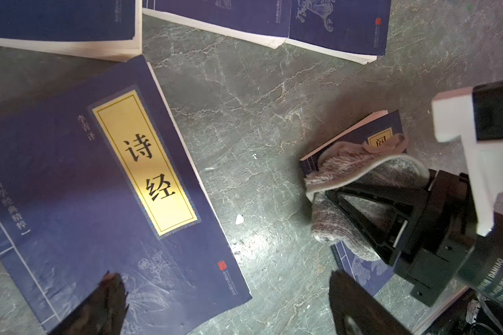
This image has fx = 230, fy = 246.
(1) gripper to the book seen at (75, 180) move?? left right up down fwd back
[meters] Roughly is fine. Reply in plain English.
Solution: 0.09 m to the left, 0.01 m up and 0.06 m forward from the fingertips.
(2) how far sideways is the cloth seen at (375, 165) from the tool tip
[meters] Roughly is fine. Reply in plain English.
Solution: I'd say 0.13 m to the right.
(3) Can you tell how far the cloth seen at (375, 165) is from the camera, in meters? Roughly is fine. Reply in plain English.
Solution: Looks like 0.20 m.
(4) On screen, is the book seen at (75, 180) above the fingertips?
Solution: Yes.
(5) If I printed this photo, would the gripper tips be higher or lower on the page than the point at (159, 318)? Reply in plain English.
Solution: In the photo, the gripper tips appear higher than the point at (159, 318).
